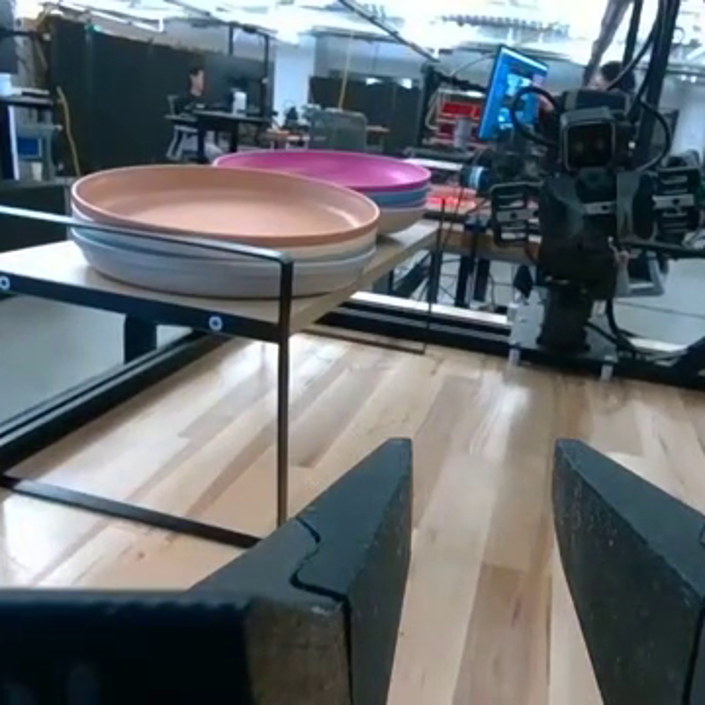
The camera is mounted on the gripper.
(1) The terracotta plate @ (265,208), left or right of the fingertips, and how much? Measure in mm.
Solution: 132 millimetres left or so.
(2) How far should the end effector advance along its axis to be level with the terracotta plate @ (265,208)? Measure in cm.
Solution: Around 36.7 centimetres to go.
